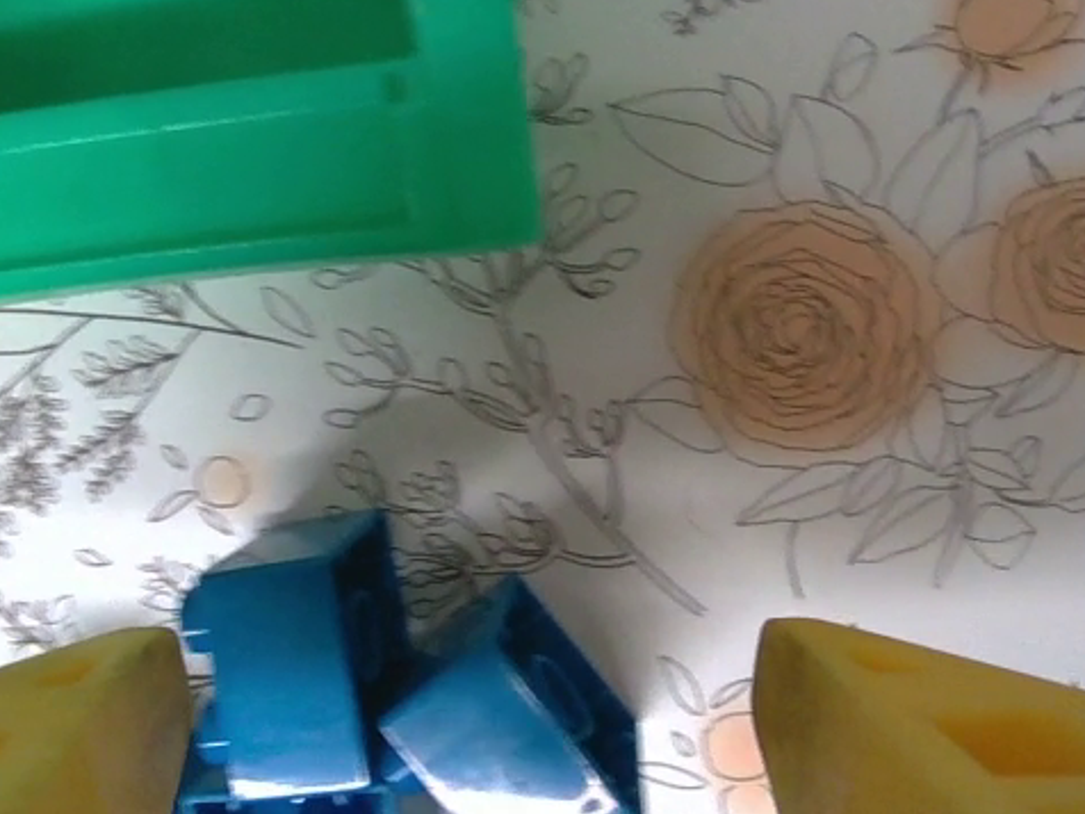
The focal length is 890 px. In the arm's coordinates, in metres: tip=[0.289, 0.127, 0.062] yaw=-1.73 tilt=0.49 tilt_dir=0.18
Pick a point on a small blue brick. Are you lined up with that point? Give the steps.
Small blue brick: pixel (511, 730)
Spot straight below the gripper: (520, 561)
Gap right in the picture ≈ 0.001 m
Gap up in the picture ≈ -0.015 m
Picture right, in the arm's axes = (cos(yaw), sin(yaw)) = (cos(-1.73), sin(-1.73)) = (-0.159, -0.987)
Picture up, in the arm's axes = (-sin(yaw), cos(yaw)) = (0.987, -0.159)
Move = gap right × picture right + gap up × picture up = 0.001 × (-0.159, -0.987) + (-0.015) × (0.987, -0.159) = (-0.015, 0.001) m
New position = tip + move = (0.289, 0.127) + (-0.015, 0.001) = (0.274, 0.128) m
Distance to move = √((-0.015)² + 0.001²) = 0.015 m
Lined up (within 0.02 m)? 0.015 < 0.02, so yes
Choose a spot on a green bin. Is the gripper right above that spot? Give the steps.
Green bin: pixel (67, 30)
Spot straight below the gripper: (520, 561)
Gap right in the picture ≈ -0.075 m
Gap up in the picture ≈ 0.088 m
Picture right, in the arm's axes = (cos(yaw), sin(yaw)) = (cos(-1.73), sin(-1.73)) = (-0.159, -0.987)
Picture up, in the arm's axes = (-sin(yaw), cos(yaw)) = (0.987, -0.159)
Move = gap right × picture right + gap up × picture up = -0.075 × (-0.159, -0.987) + 0.088 × (0.987, -0.159) = (0.099, 0.060) m
New position = tip + move = (0.289, 0.127) + (0.099, 0.060) = (0.388, 0.187) m
Distance to move = √(0.099² + 0.060²) = 0.116 m
Lined up (within 0.02 m)? 0.116 ≥ 0.02, so no
